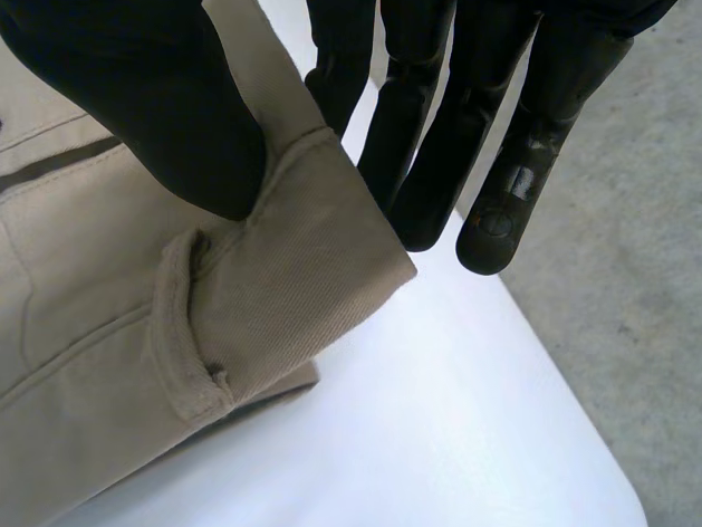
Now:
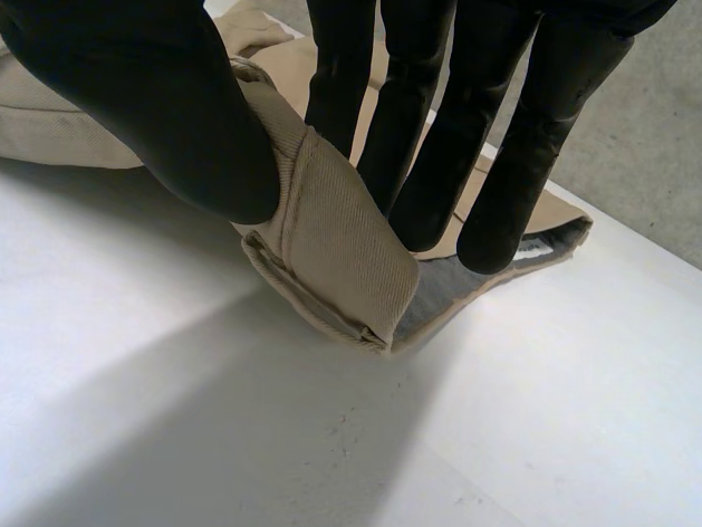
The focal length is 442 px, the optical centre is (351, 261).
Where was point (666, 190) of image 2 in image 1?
[580, 324]
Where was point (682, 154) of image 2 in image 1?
[604, 302]
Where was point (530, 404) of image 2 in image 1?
[292, 492]
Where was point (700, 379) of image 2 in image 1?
[471, 505]
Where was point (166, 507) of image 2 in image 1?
out of view
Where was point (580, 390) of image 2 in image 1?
[347, 490]
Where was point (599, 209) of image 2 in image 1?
[523, 313]
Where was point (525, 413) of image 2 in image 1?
[282, 498]
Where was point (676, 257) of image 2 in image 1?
[563, 381]
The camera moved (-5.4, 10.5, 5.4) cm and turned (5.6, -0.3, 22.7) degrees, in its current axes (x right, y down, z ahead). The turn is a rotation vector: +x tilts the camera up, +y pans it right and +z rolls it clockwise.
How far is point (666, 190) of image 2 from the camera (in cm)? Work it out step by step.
Same point in image 1: (580, 324)
Lens distortion: small
With the camera's turn undone = (580, 324) rotated by (-5.6, 0.3, -22.7) degrees = (600, 272)
Shift in y = 272 - 190 = 82 px
Pixels from centre = 272 - 261 = 11 px
Depth = (focal length * move down - pixels from centre * move ahead) / shift = (442 * 10.5 - 11 * 5.4) / 82 = (4641 - 59.4) / 82 = 4581.6 / 82 = 55.9 cm
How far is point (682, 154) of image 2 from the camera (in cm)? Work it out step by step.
Same point in image 1: (604, 302)
Lens distortion: small
With the camera's turn undone = (604, 302) rotated by (-5.6, 0.3, -22.7) degrees = (612, 243)
Shift in y = 243 - 154 = 89 px
Pixels from centre = 243 - 261 = -18 px
Depth = (focal length * move down - pixels from centre * move ahead) / shift = (442 * 10.5 - (-18) * 5.4) / 89 = (4641 - (-97.2)) / 89 = 4738.2 / 89 = 53.2 cm
